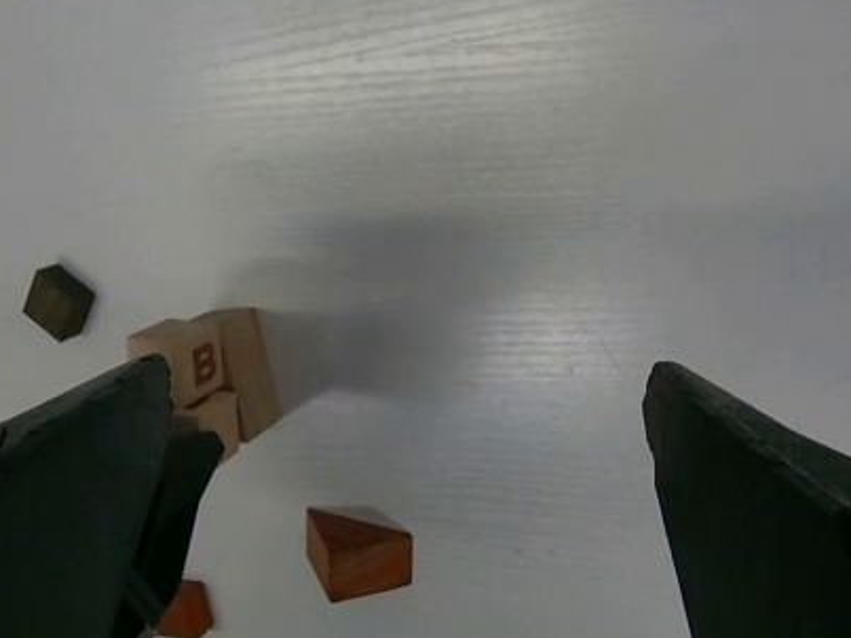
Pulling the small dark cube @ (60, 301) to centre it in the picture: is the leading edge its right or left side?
right
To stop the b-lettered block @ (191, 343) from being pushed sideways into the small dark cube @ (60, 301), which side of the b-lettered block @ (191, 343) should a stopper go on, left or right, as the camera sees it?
left
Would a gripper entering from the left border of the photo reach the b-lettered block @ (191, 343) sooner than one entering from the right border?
yes
